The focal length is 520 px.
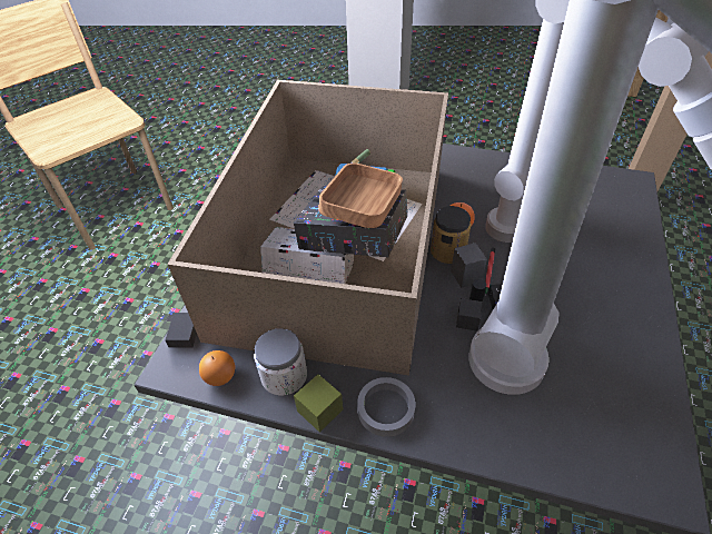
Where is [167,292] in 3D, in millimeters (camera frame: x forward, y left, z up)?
(2116, 760, -101)

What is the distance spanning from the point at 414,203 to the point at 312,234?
0.351m

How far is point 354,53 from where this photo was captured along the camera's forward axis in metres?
2.772

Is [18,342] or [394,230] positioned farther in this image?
[18,342]

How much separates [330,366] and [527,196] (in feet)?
1.572

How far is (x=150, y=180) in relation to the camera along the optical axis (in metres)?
2.608

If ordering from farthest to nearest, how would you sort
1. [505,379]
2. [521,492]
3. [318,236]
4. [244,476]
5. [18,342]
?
[18,342], [244,476], [318,236], [505,379], [521,492]

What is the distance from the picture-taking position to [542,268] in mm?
716

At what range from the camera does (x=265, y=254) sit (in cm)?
104.4

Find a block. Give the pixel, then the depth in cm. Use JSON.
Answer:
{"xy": [467, 264], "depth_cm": 102.6}

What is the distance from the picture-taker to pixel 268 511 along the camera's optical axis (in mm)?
1537

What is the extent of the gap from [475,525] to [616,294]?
83.3 centimetres

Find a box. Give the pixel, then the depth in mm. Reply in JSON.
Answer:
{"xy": [180, 332], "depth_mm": 988}

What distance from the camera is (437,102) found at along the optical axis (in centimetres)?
118.8

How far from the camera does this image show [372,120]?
1256 mm

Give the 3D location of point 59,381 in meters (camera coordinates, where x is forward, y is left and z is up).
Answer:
(1.850, 1.045, -0.402)

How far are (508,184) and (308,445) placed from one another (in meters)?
1.059

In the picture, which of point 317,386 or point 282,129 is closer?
point 317,386

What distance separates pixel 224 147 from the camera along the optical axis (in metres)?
2.785
